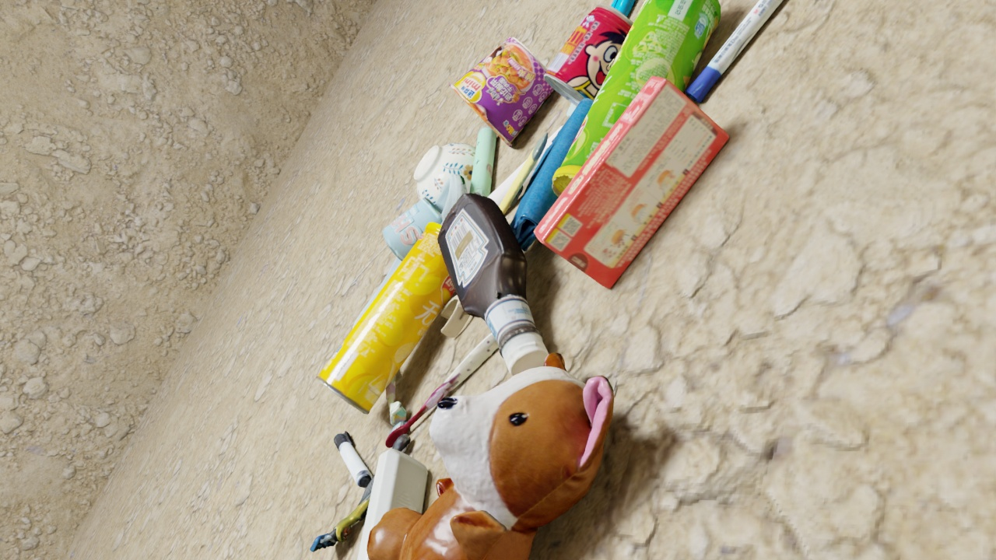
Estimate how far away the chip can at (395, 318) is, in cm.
78.2
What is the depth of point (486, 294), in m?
0.622
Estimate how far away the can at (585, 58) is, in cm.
75.9
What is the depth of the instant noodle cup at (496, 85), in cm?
89.0
